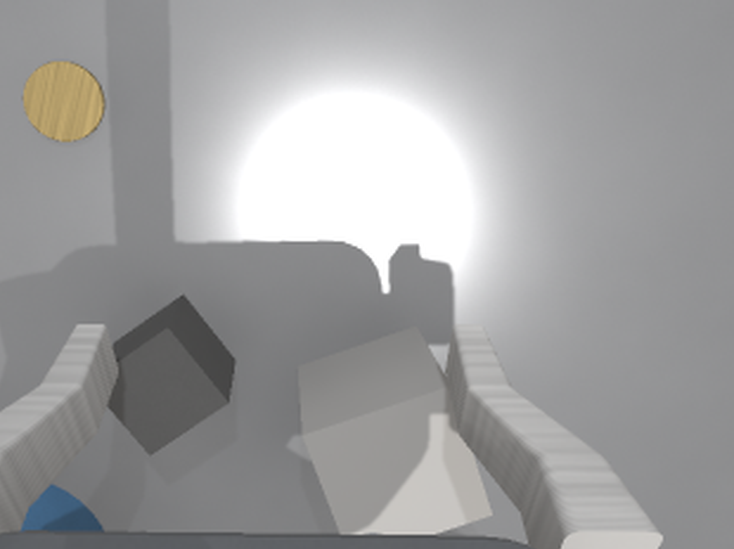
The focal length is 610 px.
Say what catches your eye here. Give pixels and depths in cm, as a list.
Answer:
- block [389,441]: 15.1 cm
- coin [65,100]: 14.9 cm
- cube [169,375]: 15.1 cm

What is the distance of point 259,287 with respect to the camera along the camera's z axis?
0.173 metres

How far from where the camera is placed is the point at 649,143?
177mm

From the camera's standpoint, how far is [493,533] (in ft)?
0.683

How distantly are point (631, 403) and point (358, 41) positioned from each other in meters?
0.136

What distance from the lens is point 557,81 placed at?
6.62 inches

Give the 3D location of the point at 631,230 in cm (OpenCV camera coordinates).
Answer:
(7.5, -1.3, 18.4)

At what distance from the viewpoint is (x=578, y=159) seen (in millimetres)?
175

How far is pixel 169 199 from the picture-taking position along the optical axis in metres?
0.162

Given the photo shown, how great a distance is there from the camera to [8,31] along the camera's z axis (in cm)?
14.4

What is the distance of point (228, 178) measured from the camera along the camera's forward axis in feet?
0.534

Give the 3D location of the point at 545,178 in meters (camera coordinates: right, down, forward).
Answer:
(0.049, -0.027, 0.176)

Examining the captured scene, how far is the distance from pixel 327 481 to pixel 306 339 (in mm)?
42
